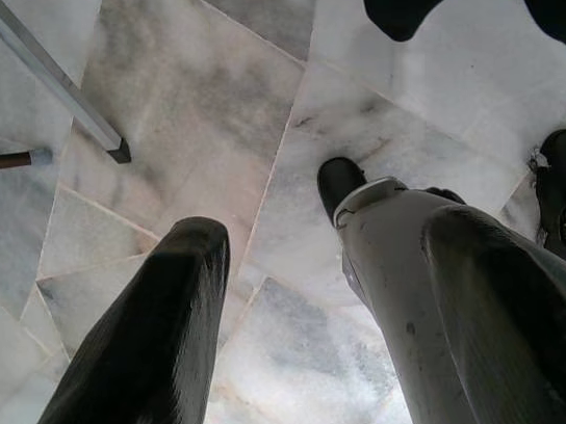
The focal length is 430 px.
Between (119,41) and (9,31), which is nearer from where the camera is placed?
(9,31)

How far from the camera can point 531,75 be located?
573 mm

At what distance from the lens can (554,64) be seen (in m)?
0.568

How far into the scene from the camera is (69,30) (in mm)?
624

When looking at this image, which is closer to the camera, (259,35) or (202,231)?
(202,231)

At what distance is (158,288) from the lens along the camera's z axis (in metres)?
0.067

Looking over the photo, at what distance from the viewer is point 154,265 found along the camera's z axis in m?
0.072

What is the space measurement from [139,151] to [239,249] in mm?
212

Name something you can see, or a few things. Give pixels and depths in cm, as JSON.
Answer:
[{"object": "pale marble floor", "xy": [209, 93], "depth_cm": 61.7}]

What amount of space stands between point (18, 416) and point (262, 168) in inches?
24.37

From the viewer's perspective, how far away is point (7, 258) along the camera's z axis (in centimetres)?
70.1

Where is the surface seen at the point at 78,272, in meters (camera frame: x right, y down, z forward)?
(-0.329, 0.098, 0.691)

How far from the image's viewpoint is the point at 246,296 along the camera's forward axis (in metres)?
0.663

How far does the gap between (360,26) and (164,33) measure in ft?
0.919

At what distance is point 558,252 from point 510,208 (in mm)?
85

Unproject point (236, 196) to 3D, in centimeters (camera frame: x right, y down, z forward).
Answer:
(-6.9, -2.3, 63.8)

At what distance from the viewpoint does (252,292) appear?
66.1 cm

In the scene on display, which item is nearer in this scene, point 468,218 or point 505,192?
point 468,218
